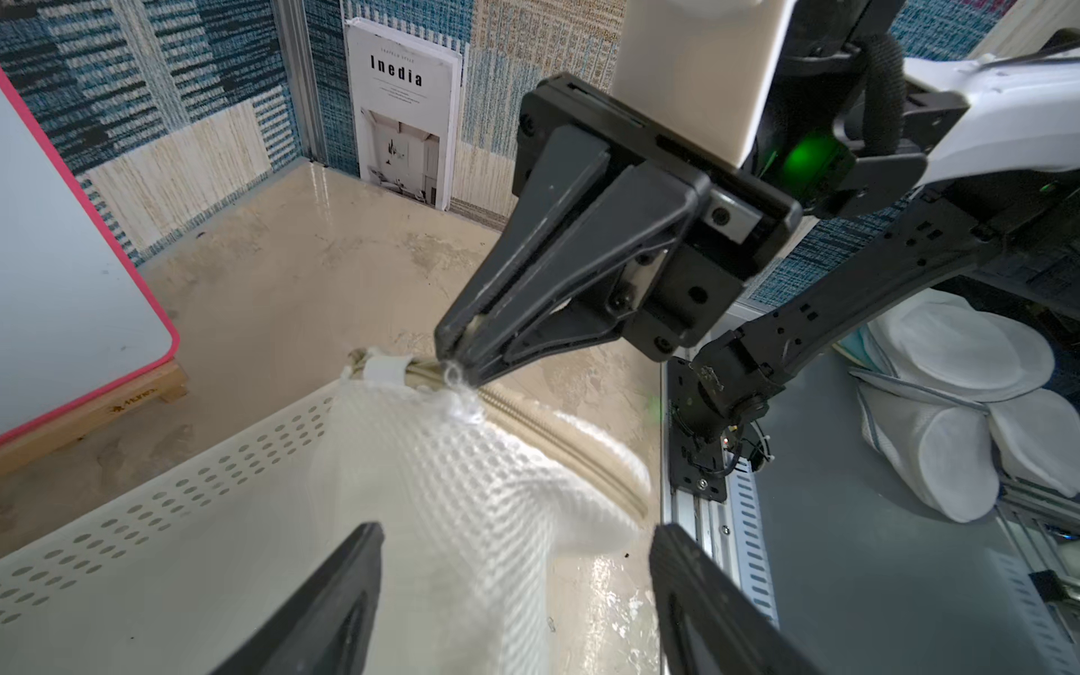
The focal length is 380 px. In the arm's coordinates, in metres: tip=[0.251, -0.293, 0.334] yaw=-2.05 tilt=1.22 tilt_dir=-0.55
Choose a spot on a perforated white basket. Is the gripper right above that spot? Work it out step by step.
Perforated white basket: at (175, 513)
Spot straight below the gripper: (453, 653)
Error right in the image: about -0.234 m
Error up in the image: about 0.076 m
Image right, in the arm's axes = (cos(yaw), sin(yaw)) = (cos(-2.05), sin(-2.05)) = (-0.461, -0.887)
Image up, in the arm's axes = (-sin(yaw), cos(yaw)) = (0.887, -0.461)
Move = error right * image right + error up * image up = -0.234 * (-0.461, -0.887) + 0.076 * (0.887, -0.461) = (0.175, 0.173) m
Goal = tip + move = (0.251, -0.293) + (0.175, 0.173) = (0.426, -0.120) m
Distance to move = sqrt(0.175^2 + 0.173^2) = 0.246 m
Lined up (within 0.02 m)? 0.246 >= 0.02, so no
